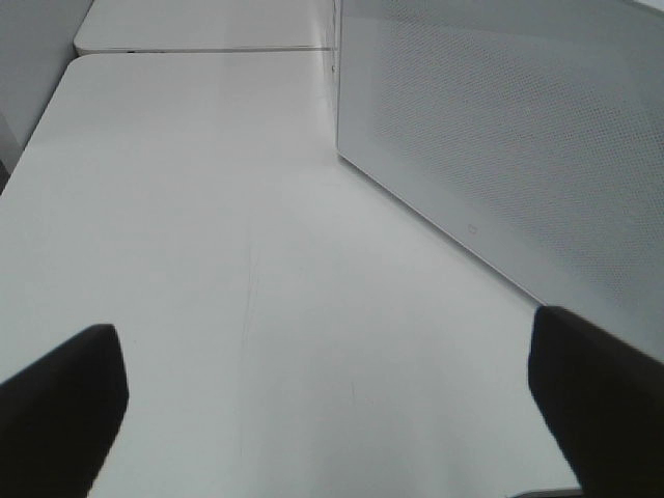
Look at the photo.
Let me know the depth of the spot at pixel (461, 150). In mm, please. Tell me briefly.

The camera sees the spot at pixel (461, 150) at a depth of 408 mm.

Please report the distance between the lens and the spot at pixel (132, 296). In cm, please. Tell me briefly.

The spot at pixel (132, 296) is at a depth of 43.6 cm.

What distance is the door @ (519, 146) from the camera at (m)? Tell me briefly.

The door @ (519, 146) lies at roughly 0.362 m from the camera.

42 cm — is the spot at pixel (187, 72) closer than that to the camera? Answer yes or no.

no

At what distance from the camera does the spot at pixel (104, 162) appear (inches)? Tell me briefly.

In this image, the depth of the spot at pixel (104, 162) is roughly 21.7 in.

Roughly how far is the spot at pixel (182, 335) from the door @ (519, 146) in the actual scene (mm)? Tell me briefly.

Between the spot at pixel (182, 335) and the door @ (519, 146), the distance is 293 mm.

